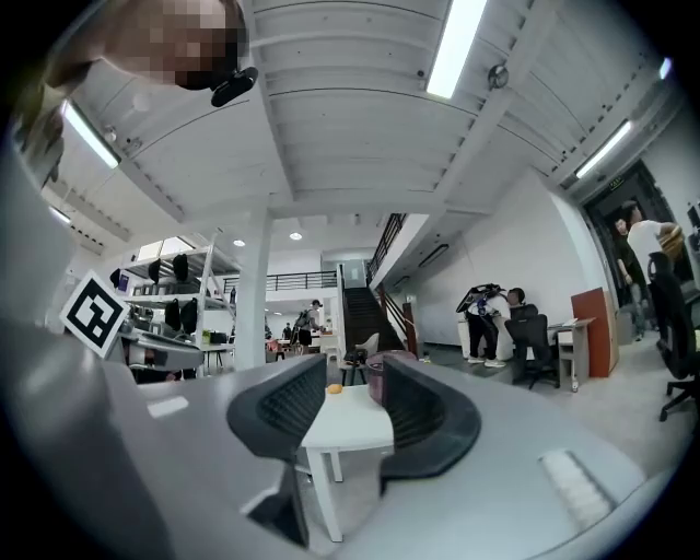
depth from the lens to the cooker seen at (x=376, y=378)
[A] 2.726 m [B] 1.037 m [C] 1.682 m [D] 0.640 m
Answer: D
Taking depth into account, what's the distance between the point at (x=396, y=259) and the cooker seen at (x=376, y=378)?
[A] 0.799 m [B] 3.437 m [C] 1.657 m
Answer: B
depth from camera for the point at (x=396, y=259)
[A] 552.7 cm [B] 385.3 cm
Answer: B
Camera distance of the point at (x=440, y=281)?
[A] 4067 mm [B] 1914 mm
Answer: A
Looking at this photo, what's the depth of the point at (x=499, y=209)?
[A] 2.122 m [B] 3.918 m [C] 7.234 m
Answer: A
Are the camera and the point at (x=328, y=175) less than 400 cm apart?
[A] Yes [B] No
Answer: A
